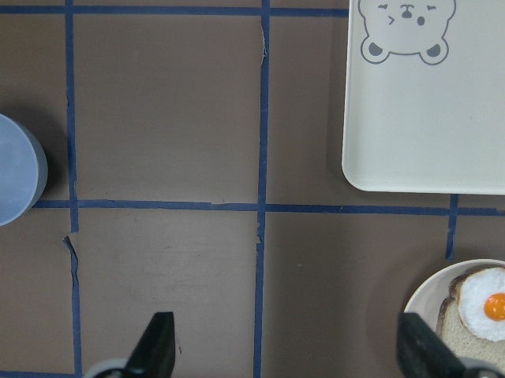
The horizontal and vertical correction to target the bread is 241 mm to the right and 161 mm down.
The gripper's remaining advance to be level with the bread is 287 mm.
